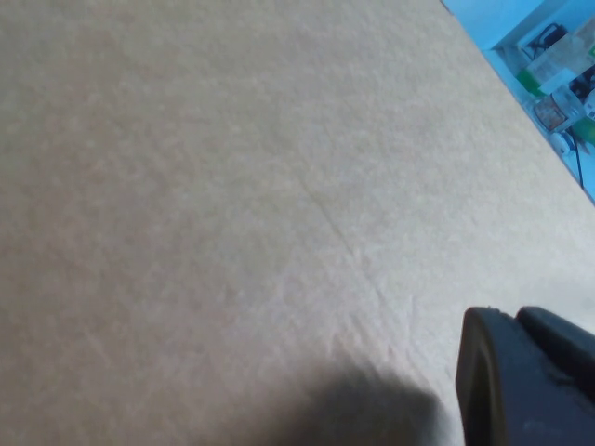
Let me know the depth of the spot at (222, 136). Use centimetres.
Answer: The spot at (222, 136) sits about 13.7 centimetres away.
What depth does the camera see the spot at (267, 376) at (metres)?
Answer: The camera is 0.112 metres from the spot at (267, 376).
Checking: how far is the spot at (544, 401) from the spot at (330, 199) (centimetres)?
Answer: I get 7.9 centimetres.
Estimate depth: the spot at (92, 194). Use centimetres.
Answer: I'd say 11.0 centimetres.
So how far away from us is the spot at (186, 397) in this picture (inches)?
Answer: Close to 4.0 inches.
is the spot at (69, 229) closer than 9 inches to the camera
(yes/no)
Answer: Yes.
